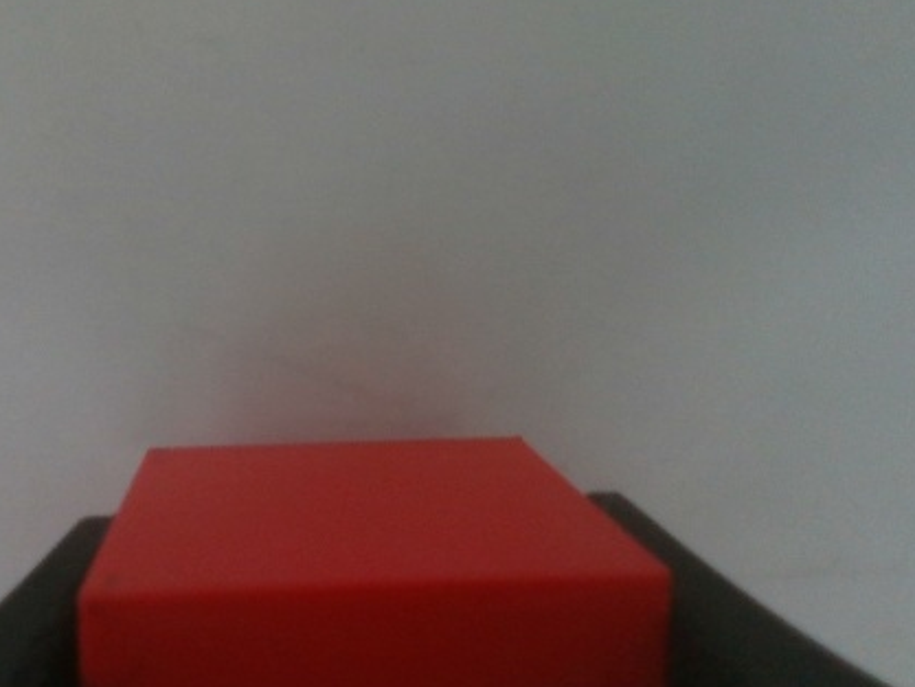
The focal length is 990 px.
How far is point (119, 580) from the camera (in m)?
0.092
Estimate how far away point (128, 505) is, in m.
0.118
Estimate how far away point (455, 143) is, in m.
0.152
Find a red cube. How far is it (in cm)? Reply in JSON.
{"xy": [391, 582], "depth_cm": 9.0}
